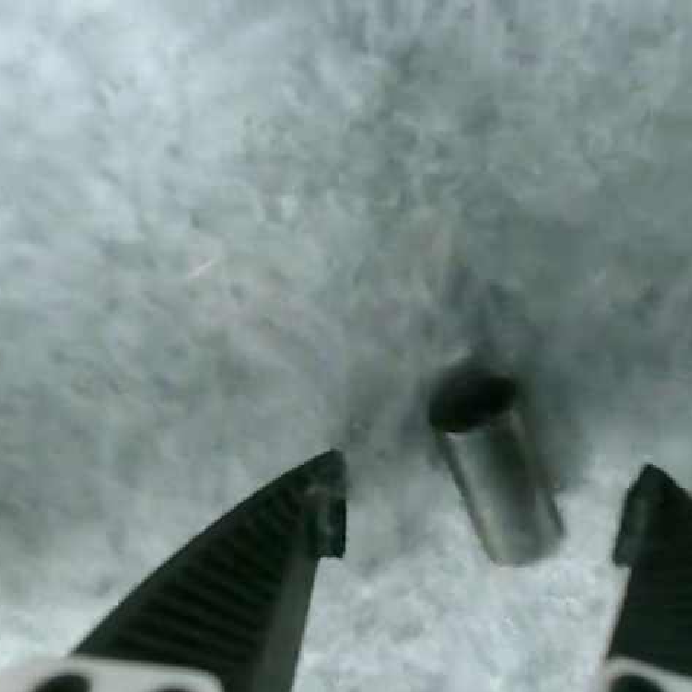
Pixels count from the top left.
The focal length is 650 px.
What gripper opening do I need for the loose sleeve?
Roughly 0.020 m.

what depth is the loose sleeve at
It's about 0.131 m away.

